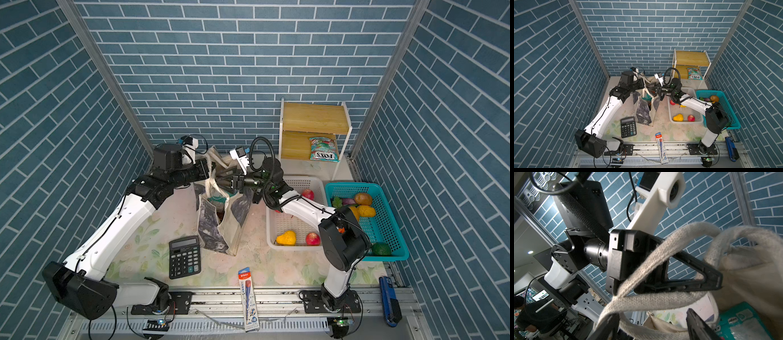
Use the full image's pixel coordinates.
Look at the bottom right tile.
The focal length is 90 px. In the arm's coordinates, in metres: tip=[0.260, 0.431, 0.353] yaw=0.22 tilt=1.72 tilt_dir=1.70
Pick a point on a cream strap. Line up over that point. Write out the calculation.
Cream strap: pixel (659, 259)
Spot straight below the gripper: (649, 313)
Offset right in the image ≈ 0.034 m
Offset up in the image ≈ 0.002 m
Image right, in the arm's axes = (cos(yaw), sin(yaw)) = (cos(0.22), sin(0.22)) = (0.976, 0.218)
Image up, in the arm's axes = (-sin(yaw), cos(yaw)) = (-0.218, 0.976)
Move = offset right × image right + offset up × image up = 0.034 × (0.976, 0.218) + 0.002 × (-0.218, 0.976) = (0.033, 0.009) m
Goal = tip + move = (0.260, 0.431) + (0.033, 0.009) = (0.293, 0.440) m
Length of the move = √(0.033² + 0.009²) = 0.034 m
Already lined up (within 0.02 m)? 0.034 ≥ 0.02, so no
